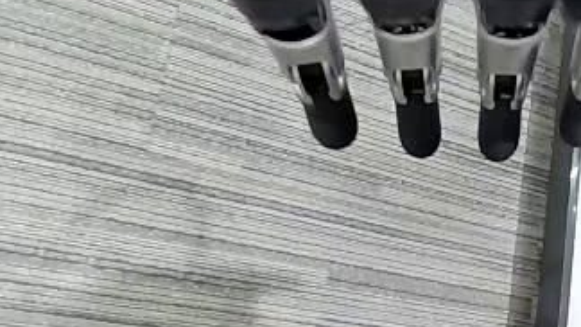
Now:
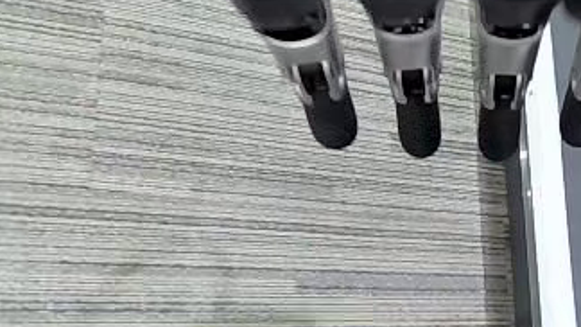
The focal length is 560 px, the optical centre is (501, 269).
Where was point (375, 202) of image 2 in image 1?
[417, 206]
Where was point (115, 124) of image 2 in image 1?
[180, 91]
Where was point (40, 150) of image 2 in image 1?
[104, 105]
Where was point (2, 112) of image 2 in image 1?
[73, 62]
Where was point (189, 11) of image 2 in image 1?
out of view
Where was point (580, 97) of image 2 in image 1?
on the gripper
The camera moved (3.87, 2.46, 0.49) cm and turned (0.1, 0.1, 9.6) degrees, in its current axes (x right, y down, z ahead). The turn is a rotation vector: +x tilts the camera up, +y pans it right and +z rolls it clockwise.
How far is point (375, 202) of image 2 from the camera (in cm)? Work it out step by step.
Same point in image 1: (417, 206)
Lens distortion: small
With the camera's turn undone = (417, 206) rotated by (-0.1, -0.1, -9.6) degrees = (407, 222)
Shift in x = 407 - 375 = 32 px
Pixels from centre = 407 - 501 = -94 px
Depth = (focal length * move right - pixels from centre * move ahead) / shift = (560 * 3.87 - (-94) * 0.49) / 32 = (2167.2 - (-46.06)) / 32 = 2213.26 / 32 = 69.2 cm
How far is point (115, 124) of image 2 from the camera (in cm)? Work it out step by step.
Same point in image 1: (180, 91)
Lens distortion: small
With the camera's turn undone = (180, 91) rotated by (-0.1, -0.1, -9.6) degrees = (154, 148)
Shift in x = 154 - 115 = 39 px
Pixels from centre = 154 - 501 = -347 px
Depth = (focal length * move right - pixels from centre * move ahead) / shift = (560 * 3.87 - (-347) * 0.49) / 39 = (2167.2 - (-170.03)) / 39 = 2337.23 / 39 = 59.9 cm
